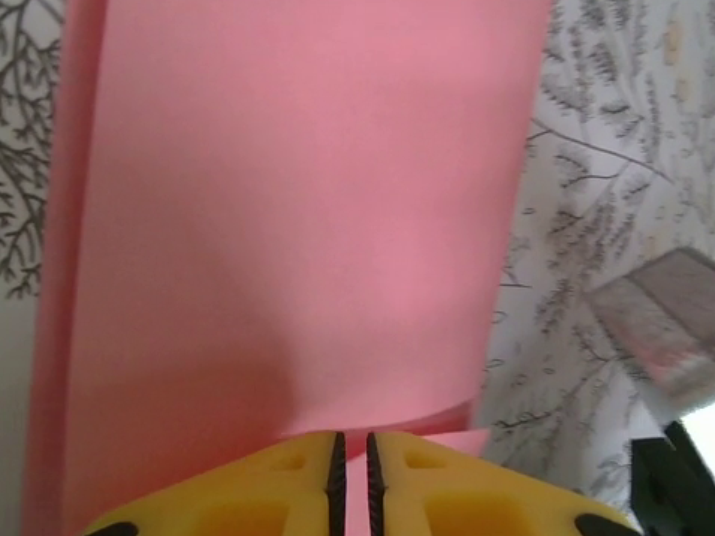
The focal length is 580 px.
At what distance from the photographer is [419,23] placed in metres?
0.109

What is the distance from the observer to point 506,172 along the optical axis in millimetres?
136

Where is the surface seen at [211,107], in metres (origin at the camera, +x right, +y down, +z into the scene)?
(-0.022, -0.024, 0.085)

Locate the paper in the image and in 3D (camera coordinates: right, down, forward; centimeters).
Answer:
[298,151], at (-1.0, -1.9, 9.6)

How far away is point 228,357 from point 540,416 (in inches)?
4.20

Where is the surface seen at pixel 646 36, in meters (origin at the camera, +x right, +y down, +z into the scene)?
(0.087, -0.070, 0.173)

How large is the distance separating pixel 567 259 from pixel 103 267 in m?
0.126

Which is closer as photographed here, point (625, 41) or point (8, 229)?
point (8, 229)

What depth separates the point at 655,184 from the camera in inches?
7.65

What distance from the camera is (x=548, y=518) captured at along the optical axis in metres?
0.064

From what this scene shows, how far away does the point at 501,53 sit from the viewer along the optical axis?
0.417 ft

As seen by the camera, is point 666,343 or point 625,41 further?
point 625,41

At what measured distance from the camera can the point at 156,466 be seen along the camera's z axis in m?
0.090

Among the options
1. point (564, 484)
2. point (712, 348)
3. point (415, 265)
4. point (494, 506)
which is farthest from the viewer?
point (564, 484)

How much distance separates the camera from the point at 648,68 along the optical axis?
17.7 centimetres

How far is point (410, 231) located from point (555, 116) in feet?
0.192

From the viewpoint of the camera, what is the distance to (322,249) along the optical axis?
0.339 ft

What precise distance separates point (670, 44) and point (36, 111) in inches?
7.43
